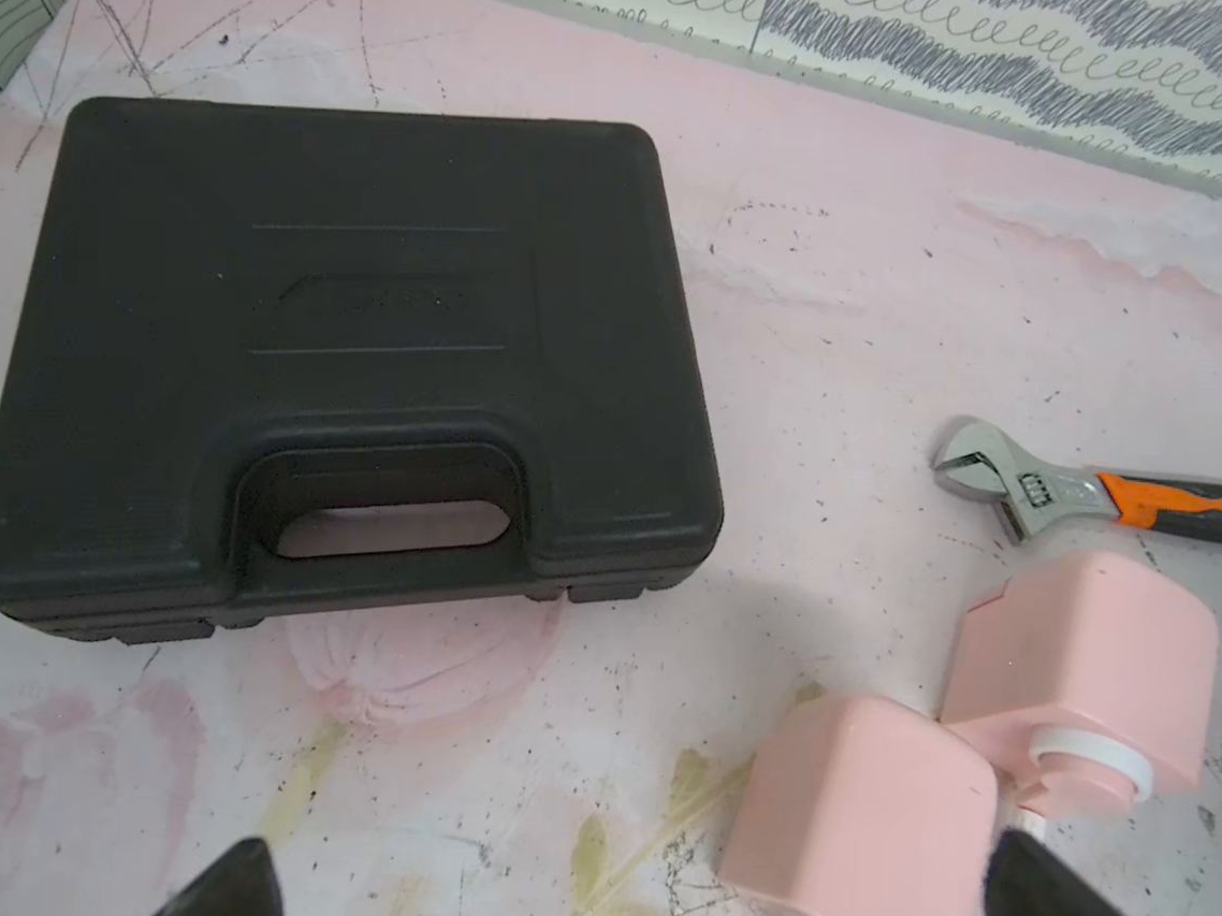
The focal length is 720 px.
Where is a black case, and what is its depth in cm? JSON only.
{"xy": [343, 309], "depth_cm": 25.4}
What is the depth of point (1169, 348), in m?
0.410
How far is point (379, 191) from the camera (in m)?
0.277
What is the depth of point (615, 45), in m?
0.431
